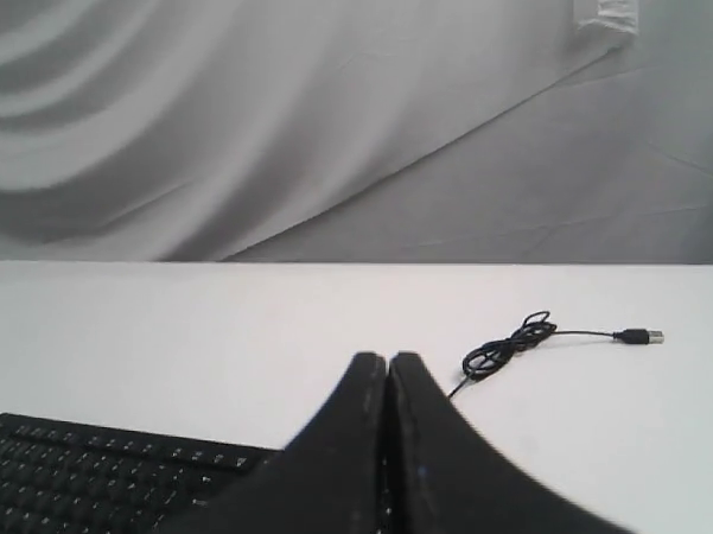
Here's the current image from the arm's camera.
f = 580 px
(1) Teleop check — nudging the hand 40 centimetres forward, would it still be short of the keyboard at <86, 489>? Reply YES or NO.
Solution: NO
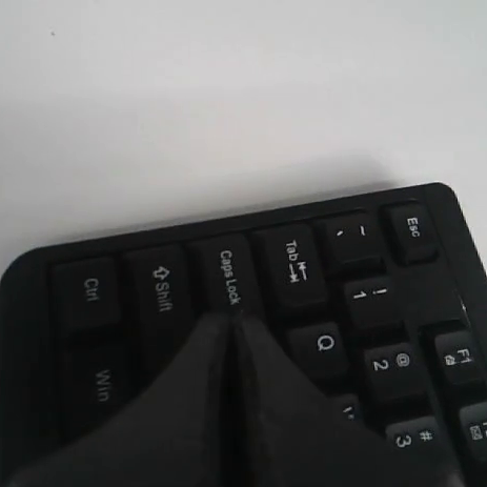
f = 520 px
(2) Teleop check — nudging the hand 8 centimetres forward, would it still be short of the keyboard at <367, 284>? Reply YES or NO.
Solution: NO
